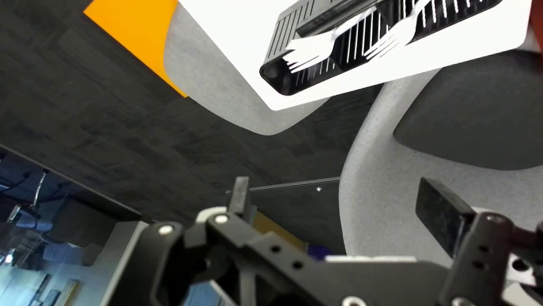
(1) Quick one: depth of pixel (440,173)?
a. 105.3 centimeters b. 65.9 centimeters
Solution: a
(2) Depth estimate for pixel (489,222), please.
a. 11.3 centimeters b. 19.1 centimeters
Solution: a
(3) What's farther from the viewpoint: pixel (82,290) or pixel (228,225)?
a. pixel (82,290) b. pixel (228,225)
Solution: a
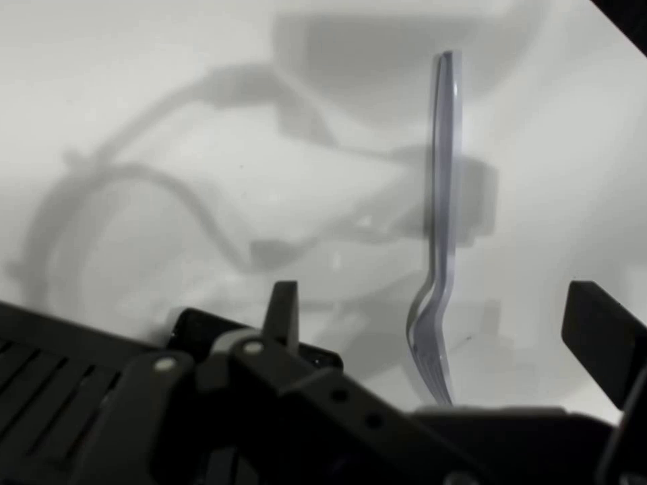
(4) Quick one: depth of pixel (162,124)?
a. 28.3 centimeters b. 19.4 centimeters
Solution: b
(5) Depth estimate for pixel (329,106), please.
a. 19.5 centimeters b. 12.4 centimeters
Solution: a
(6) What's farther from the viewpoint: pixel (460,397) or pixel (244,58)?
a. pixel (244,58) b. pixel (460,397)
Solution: b
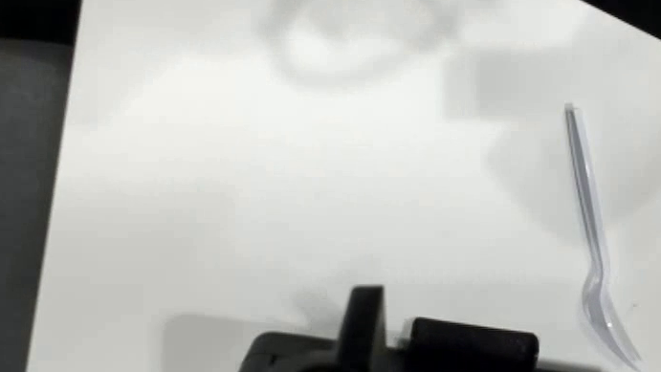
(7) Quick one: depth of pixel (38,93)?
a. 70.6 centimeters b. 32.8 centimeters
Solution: a
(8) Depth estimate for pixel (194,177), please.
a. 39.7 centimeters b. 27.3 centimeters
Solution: a
